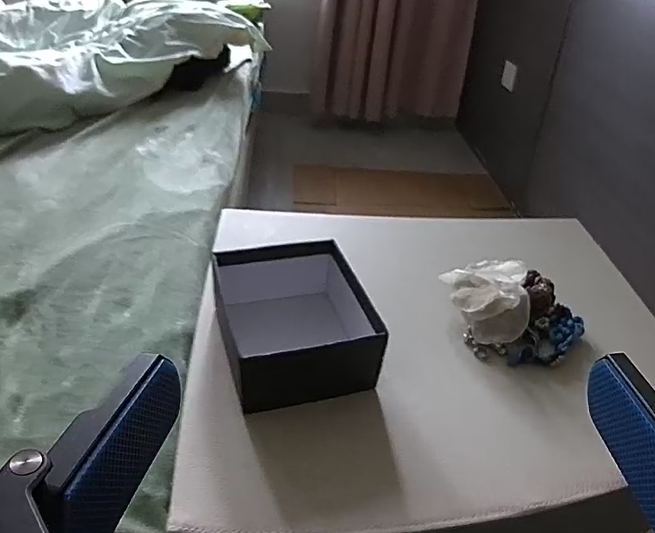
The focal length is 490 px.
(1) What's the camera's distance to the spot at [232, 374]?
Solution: 34.4 centimeters
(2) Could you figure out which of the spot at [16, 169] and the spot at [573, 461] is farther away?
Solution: the spot at [16, 169]
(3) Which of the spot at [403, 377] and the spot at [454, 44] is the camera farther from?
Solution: the spot at [454, 44]
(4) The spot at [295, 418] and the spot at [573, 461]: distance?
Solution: 19.7 centimeters
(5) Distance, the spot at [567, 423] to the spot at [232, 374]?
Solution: 24.9 centimeters
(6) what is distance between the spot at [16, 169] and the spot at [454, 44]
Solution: 158.2 centimeters
